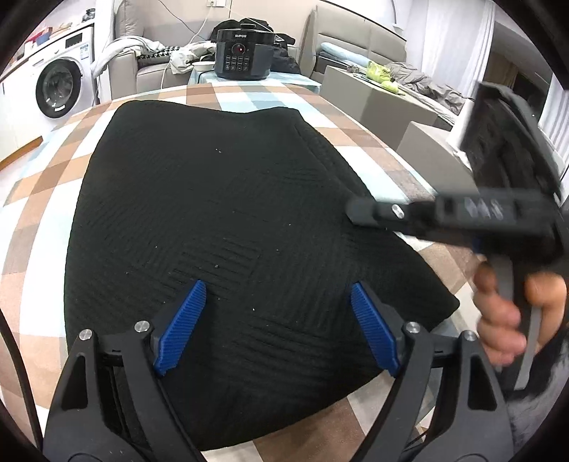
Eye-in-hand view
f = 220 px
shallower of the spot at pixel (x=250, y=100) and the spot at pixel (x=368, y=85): The spot at pixel (x=250, y=100).
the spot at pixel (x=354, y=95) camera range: 0.68 m.
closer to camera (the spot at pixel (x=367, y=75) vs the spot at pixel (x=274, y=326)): The spot at pixel (x=274, y=326).
